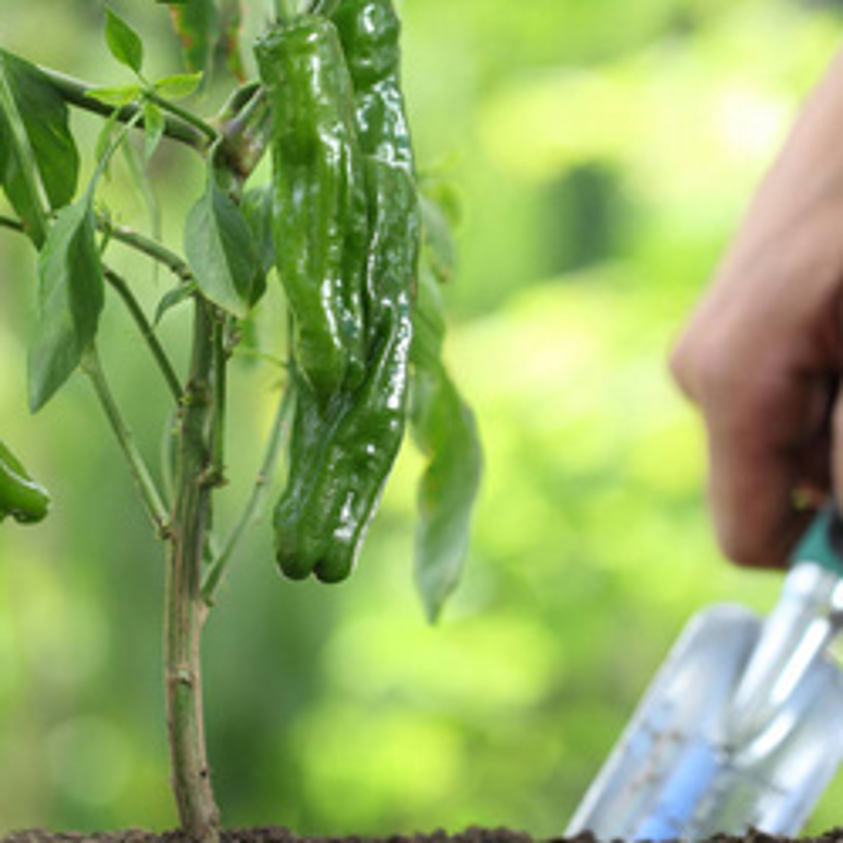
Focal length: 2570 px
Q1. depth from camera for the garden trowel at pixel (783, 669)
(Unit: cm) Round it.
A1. 77 centimeters or so.

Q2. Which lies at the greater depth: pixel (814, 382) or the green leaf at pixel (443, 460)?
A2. pixel (814, 382)

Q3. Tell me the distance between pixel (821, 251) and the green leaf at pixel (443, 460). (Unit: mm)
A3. About 225 millimeters, straight-line.

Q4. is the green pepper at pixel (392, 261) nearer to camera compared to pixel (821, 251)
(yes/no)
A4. yes

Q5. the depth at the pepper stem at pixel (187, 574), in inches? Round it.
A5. It's roughly 22 inches from the lens.

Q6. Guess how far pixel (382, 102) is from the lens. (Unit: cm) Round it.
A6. Its depth is about 54 centimeters.

